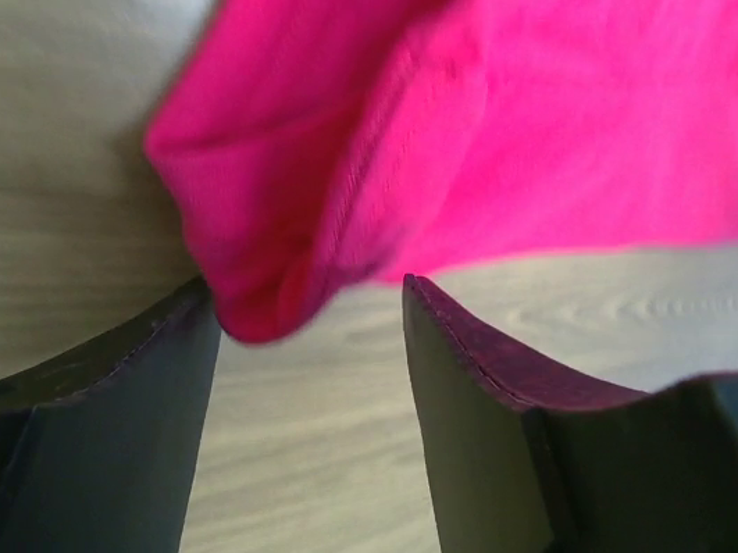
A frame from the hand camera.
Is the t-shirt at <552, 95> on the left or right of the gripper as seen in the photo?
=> Right
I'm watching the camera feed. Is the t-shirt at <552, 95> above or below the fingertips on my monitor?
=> Above
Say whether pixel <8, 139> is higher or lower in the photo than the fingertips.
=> Higher
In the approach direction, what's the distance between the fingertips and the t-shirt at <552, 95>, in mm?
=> 70 millimetres
